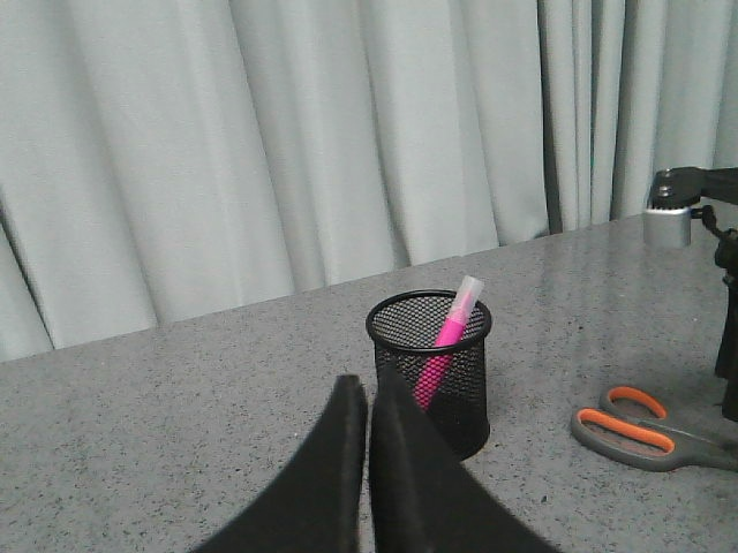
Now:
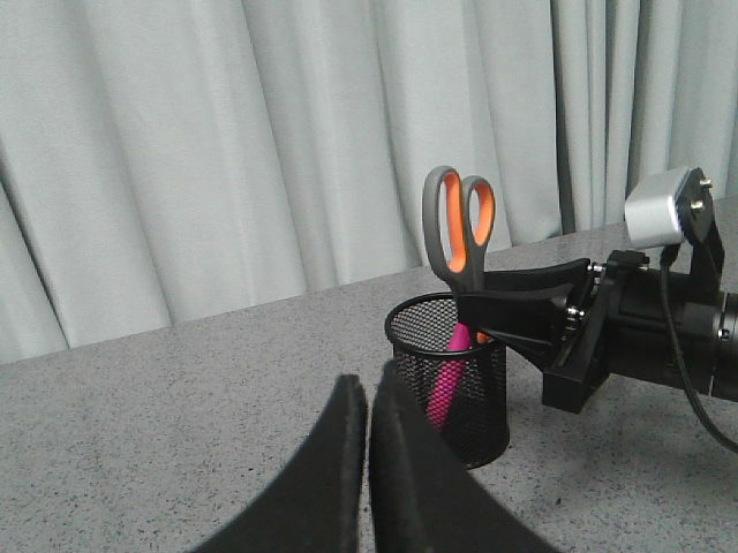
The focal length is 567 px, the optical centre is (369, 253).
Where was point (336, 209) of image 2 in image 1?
[324, 209]
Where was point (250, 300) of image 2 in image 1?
[238, 300]
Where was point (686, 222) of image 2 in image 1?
moved
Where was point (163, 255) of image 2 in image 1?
[149, 255]
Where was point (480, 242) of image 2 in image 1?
moved
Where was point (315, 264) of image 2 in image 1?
[303, 264]
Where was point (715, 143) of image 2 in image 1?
[699, 144]
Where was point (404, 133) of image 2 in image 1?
[392, 133]
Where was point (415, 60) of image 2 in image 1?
[403, 61]
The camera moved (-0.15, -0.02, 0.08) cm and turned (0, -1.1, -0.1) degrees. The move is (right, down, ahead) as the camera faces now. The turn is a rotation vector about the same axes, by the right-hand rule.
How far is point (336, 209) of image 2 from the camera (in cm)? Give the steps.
Match in image 1: (324, 209)
Lens distortion: small
With the camera's turn undone = (324, 209) rotated by (0, 1.1, 0.1) degrees = (335, 209)
Disparity in x = 335 - 336 = -1 px, too small to triangulate
Depth by eye: about 66.2 cm
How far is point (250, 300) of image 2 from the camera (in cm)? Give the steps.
Match in image 1: (238, 300)
Lens distortion: small
With the camera's turn undone = (238, 300) rotated by (0, 1.1, 0.1) degrees = (249, 300)
Disparity in x = 249 - 250 = -1 px, too small to triangulate
Depth by eye: about 66.6 cm
